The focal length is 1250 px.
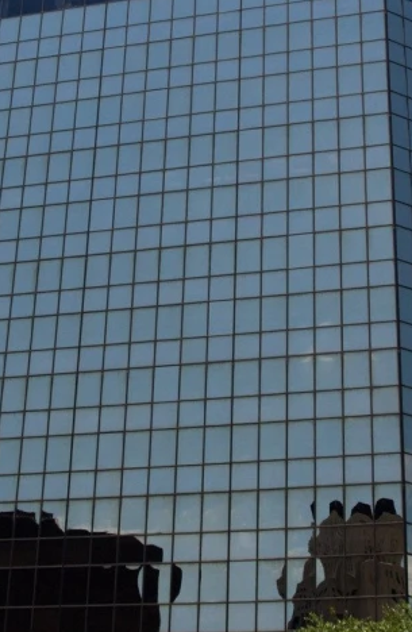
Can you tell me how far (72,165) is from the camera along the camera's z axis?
7785 cm

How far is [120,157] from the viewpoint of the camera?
3029 inches

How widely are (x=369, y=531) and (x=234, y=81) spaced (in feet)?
96.0

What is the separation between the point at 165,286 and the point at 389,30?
20.9m

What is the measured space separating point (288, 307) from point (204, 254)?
6375 millimetres

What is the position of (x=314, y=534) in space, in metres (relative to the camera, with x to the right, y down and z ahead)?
(5.39, 10.87, 63.48)

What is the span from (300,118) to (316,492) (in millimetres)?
22862

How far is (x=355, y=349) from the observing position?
220 ft

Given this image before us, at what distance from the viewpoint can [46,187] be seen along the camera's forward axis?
77.9 meters

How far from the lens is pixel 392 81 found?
73477mm

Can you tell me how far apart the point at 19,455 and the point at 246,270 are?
1656 centimetres

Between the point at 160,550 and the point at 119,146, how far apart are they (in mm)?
25608

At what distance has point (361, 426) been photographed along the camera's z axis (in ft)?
214

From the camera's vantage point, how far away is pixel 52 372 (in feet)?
238

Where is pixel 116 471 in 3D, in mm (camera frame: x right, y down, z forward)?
(-4880, 8501, 68728)

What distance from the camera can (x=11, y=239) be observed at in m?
77.4

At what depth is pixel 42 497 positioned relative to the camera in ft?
227

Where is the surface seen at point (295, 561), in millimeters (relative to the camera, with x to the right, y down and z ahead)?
(4421, 12172, 63287)
